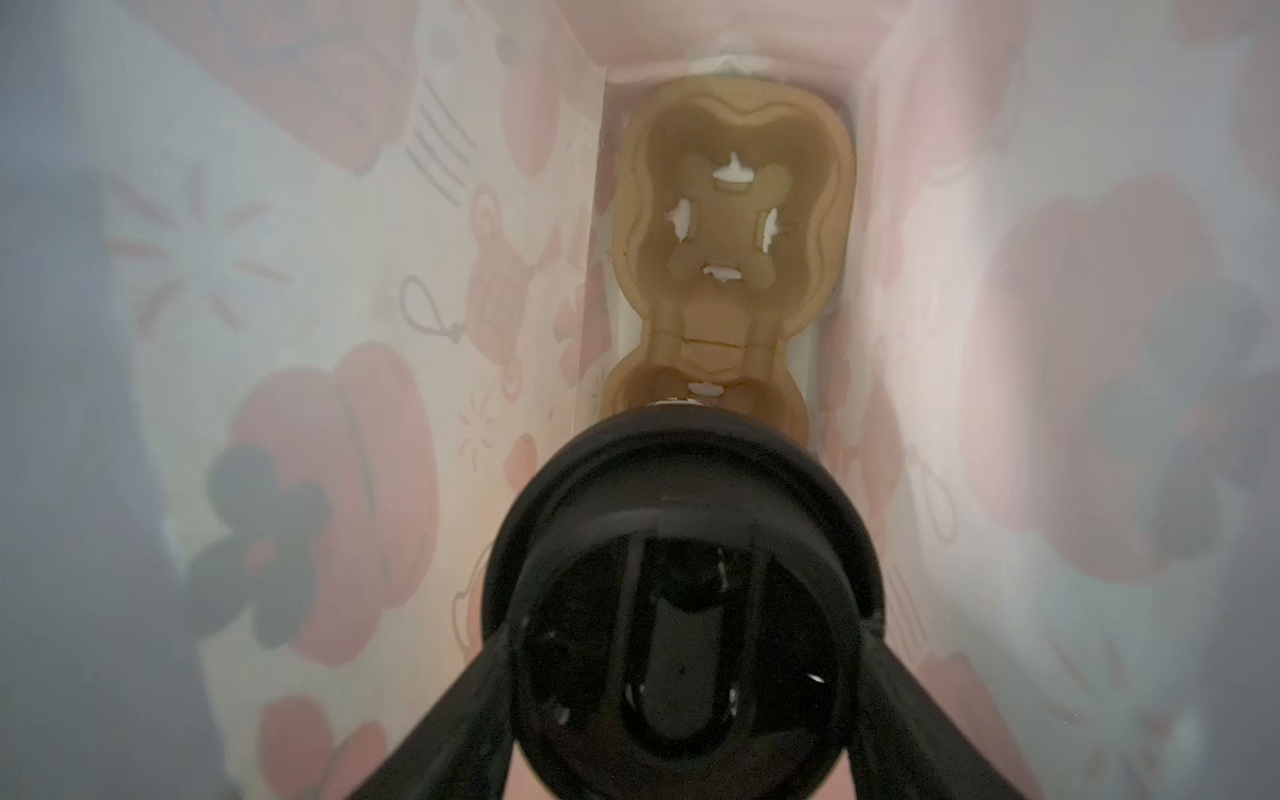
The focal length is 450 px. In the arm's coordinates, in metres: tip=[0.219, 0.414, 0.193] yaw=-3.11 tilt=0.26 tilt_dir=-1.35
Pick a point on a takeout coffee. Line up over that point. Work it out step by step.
Takeout coffee: at (682, 609)
Spot straight below the gripper: (670, 642)
Gap right in the picture ≈ 0.003 m
Gap up in the picture ≈ 0.016 m
Picture right, in the arm's axes = (cos(yaw), sin(yaw)) = (cos(-3.11), sin(-3.11)) = (-1.000, -0.032)
Picture up, in the arm's axes = (-sin(yaw), cos(yaw)) = (0.032, -1.000)
Move = gap right × picture right + gap up × picture up = 0.003 × (-1.000, -0.032) + 0.016 × (0.032, -1.000) = (-0.002, -0.016) m
Goal = tip + move = (0.219, 0.414) + (-0.002, -0.016) = (0.217, 0.398) m
Length of the move = √((-0.002)² + (-0.016)²) = 0.016 m
Lined up to begin with (within 0.02 m)? 0.016 < 0.02, so yes
